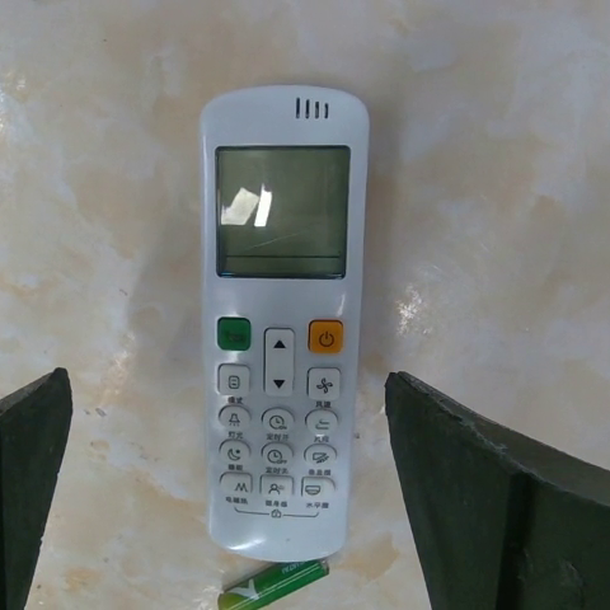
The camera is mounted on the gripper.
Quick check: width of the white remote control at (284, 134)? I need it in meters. It's about 0.05 m across.
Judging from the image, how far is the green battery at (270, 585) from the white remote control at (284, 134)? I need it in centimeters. I'd say 15 cm.
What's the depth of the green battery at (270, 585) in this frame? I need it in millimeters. Somewhere near 197 mm.
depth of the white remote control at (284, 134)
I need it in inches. Maybe 6 in.
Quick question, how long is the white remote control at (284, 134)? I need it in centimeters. Approximately 15 cm.
